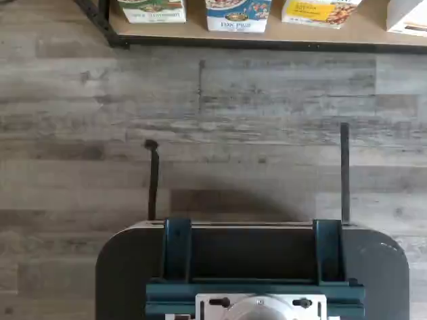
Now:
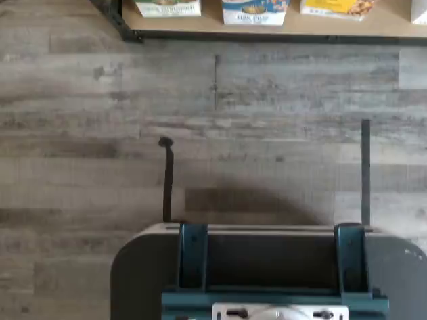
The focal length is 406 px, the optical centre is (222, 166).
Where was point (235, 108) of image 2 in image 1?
[220, 112]
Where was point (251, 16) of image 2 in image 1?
[234, 23]
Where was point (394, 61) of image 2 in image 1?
[371, 67]
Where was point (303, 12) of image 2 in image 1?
[284, 20]
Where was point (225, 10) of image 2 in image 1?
[209, 17]
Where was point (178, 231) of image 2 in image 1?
[162, 226]
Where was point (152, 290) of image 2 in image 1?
[137, 284]
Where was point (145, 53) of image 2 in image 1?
[131, 58]
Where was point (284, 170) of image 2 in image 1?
[267, 172]
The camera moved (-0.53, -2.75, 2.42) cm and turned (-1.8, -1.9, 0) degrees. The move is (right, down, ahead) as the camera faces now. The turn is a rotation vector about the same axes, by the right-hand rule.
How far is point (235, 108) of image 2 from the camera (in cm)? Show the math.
Same point in image 1: (220, 112)
Lens distortion: small
Without the rotation = (220, 112) rotated by (1.8, 1.9, 0) degrees = (233, 99)
Parallax in y = 99 − 108 = -9 px, too small to triangulate
Depth by eye ≈ 96.2 cm
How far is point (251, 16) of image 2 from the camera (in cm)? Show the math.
Same point in image 1: (234, 23)
Lens distortion: small
Without the rotation = (234, 23) rotated by (1.8, 1.9, 0) degrees = (248, 8)
Parallax in y = 8 − 16 = -8 px, too small to triangulate
Depth by eye ≈ 82.7 cm
